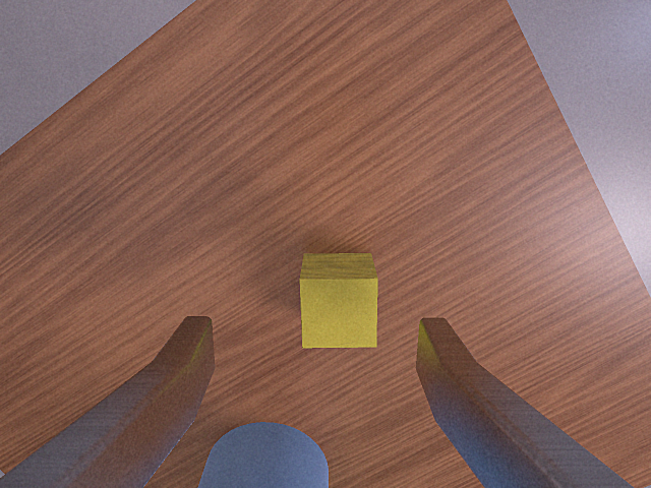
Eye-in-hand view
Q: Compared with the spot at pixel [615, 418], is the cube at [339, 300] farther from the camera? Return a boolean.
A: False
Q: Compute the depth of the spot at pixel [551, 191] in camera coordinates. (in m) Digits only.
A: 0.207
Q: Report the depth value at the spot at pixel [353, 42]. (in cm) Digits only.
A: 18.8
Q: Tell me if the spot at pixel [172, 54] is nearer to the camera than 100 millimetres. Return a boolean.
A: False
